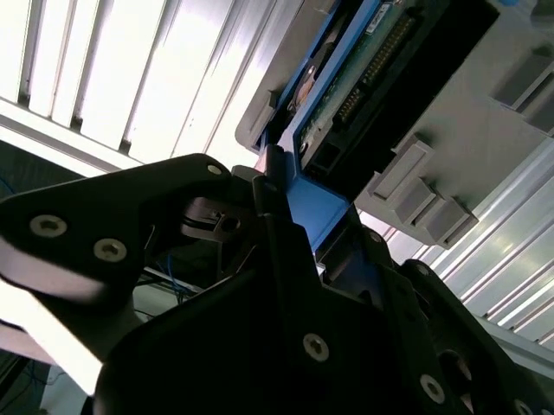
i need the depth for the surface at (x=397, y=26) About 98 millimeters
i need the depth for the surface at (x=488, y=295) About 351 millimeters
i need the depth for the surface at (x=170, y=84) About 252 millimeters
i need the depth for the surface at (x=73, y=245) About 66 millimeters
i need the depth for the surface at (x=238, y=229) About 109 millimeters
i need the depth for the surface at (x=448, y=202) About 285 millimeters
